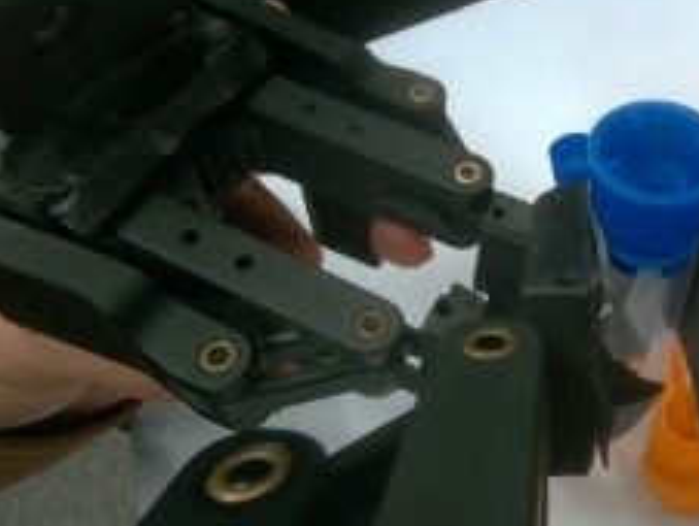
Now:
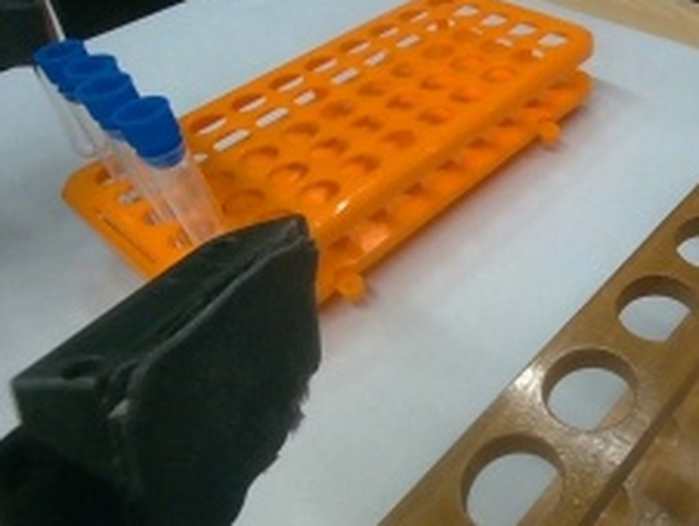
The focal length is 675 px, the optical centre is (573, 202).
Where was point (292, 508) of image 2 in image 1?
out of view
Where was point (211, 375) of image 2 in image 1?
on the gripper
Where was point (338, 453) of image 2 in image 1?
out of view
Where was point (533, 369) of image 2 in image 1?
out of view
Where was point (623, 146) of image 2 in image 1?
out of view
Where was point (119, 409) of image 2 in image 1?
on the gripper
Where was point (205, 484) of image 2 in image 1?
on the gripper
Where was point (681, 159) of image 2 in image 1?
out of view
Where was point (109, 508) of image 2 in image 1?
on the gripper
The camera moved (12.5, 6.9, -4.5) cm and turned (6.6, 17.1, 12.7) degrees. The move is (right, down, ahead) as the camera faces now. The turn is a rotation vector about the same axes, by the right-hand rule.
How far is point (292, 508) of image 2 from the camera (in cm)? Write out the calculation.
Match in image 1: out of view, so can't triangulate
Estimated depth: about 23.1 cm
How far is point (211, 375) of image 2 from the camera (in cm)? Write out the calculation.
Match in image 1: it moves with the camera, so can't triangulate
Estimated depth: about 6.4 cm
